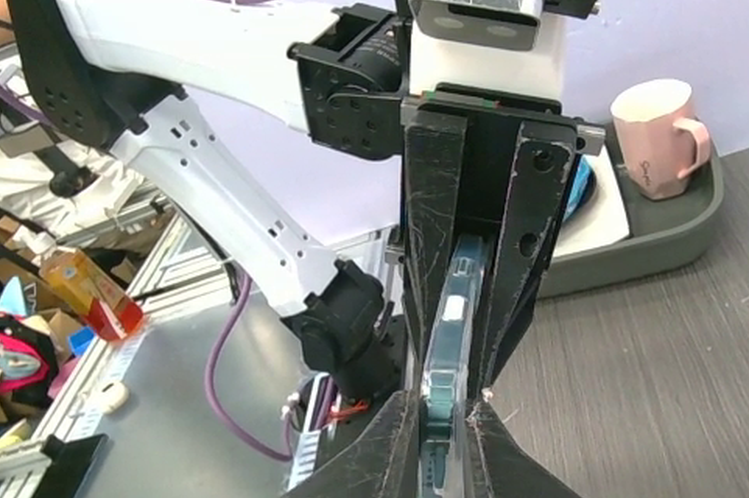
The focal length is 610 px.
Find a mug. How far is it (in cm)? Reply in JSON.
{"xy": [664, 143], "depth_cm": 63.1}
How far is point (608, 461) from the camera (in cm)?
49.2
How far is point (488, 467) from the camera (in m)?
0.10
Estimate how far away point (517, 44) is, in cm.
21.0
